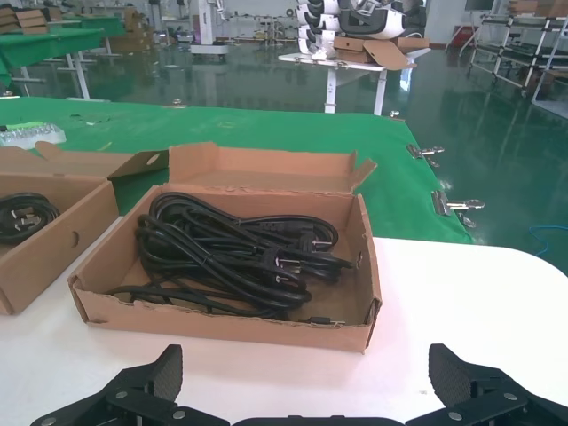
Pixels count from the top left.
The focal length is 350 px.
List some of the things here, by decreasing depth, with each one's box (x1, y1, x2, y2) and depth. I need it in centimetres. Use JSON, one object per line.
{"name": "green cloth", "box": [63, 15, 125, 37], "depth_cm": 473.5}
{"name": "metal shelf rack", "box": [468, 15, 568, 98], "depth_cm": 339.2}
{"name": "brown cardboard box", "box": [16, 10, 43, 20], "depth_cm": 261.7}
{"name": "brown cardboard box", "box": [22, 27, 49, 35], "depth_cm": 261.4}
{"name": "green cloth", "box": [0, 28, 102, 69], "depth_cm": 230.6}
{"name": "brown cardboard box", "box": [334, 37, 430, 70], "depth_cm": 160.7}
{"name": "metal clamp", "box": [406, 145, 445, 168], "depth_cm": 65.5}
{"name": "green cloth", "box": [0, 98, 471, 243], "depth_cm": 51.9}
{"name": "metal clamp", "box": [431, 191, 485, 228], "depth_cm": 48.5}
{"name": "brown cardboard box", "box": [0, 142, 168, 314], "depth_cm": 43.1}
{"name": "black power cable", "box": [0, 193, 59, 245], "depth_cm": 39.0}
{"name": "black power cable", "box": [108, 193, 352, 320], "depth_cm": 33.1}
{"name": "brown cardboard box", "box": [69, 142, 382, 352], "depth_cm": 30.7}

